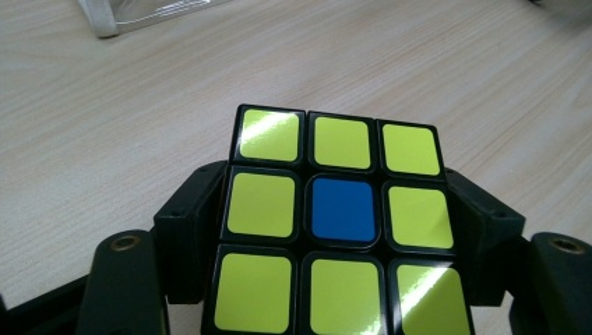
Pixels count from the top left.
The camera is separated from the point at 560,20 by 22 cm.
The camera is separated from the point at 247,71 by 16 cm.
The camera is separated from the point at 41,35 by 16 cm.
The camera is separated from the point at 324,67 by 17 cm.
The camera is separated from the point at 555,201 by 15 cm.
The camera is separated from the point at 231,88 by 15 cm.
